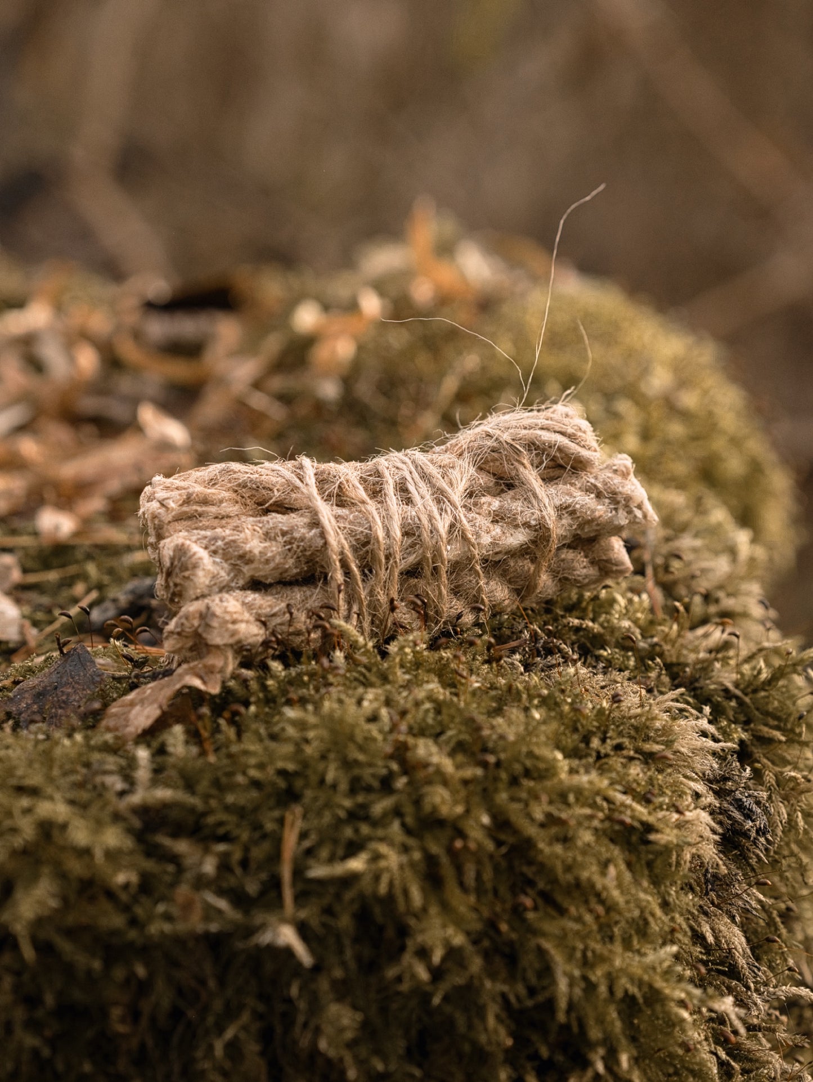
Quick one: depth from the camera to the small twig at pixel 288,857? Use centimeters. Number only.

14.2

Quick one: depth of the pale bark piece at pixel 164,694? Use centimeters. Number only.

15.9

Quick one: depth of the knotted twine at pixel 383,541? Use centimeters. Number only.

17.1

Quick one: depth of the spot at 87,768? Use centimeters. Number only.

15.0

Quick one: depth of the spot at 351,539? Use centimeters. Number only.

17.3

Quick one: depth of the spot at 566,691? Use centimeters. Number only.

16.9

